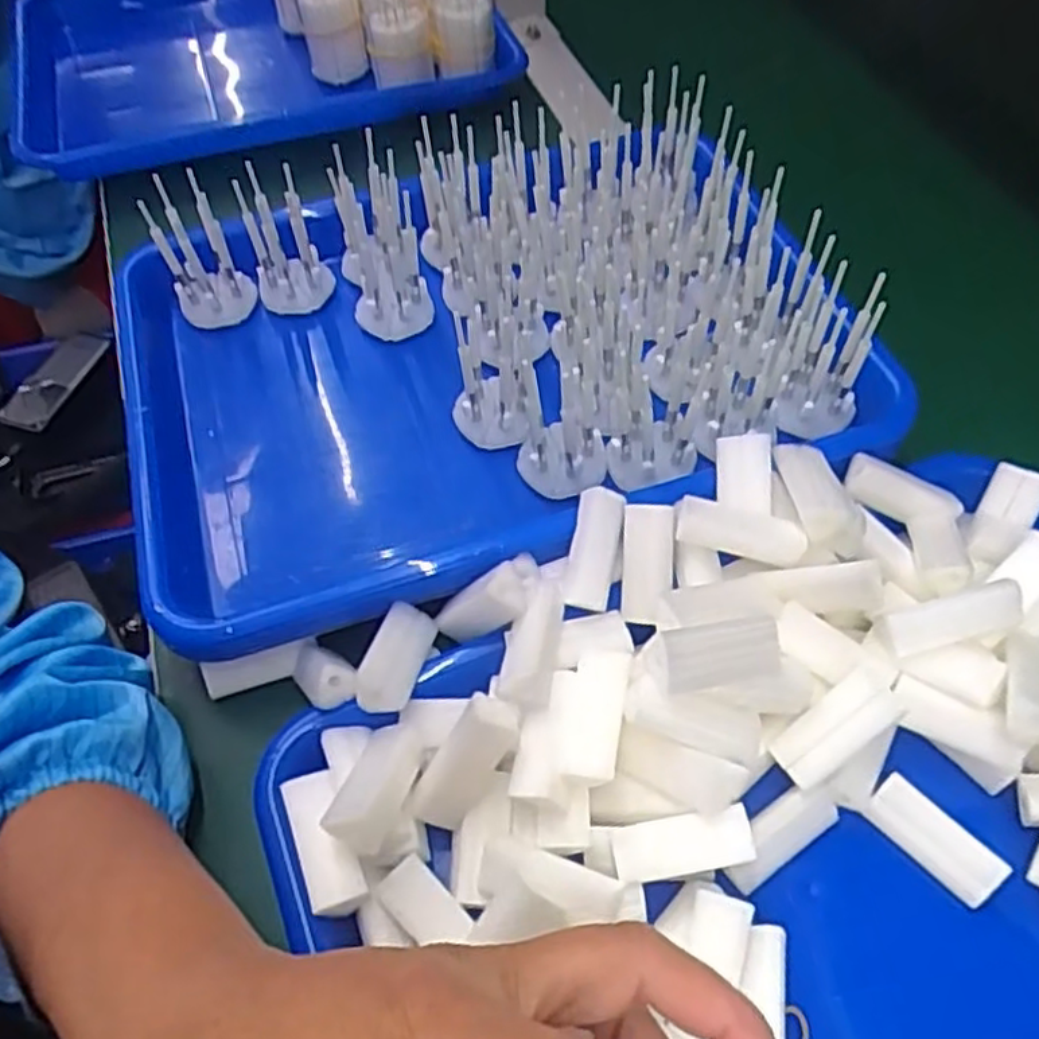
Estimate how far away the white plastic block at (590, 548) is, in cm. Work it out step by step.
Edges: (604, 487), (585, 610)
Real size ≈ 4.8 cm
Size in pixels = √((604 - 585)² + (610 - 487)²) = 124 px
Focal length ≈ 860 px
Depth = focal length × real size / size in pixels = 860 × 4.8 / 124 = 33.3 cm
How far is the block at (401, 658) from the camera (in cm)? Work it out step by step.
Edges: (415, 607), (367, 713)
Real size ≈ 4.3 cm
Size in pixels = √((415 - 367)² + (713 - 607)²) = 116 px
Depth = focal length × real size / size in pixels = 860 × 4.3 / 116 = 31.9 cm
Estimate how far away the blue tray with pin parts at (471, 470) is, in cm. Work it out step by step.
Edges: (130, 476), (882, 280)
Real size ≈ 36.1 cm
Size in pixels = √((882 - 130)² + (476 - 280)²) = 777 px
Depth = focal length × real size / size in pixels = 860 × 36.1 / 777 = 40.0 cm
